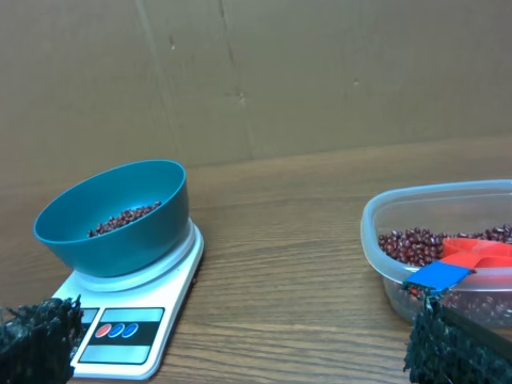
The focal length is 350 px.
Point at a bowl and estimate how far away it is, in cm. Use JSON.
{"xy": [141, 182], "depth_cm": 44.9}
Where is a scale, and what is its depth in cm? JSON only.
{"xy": [131, 303], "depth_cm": 34.1}
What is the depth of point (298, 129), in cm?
60.3
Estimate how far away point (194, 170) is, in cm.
67.2
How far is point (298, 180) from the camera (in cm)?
54.1
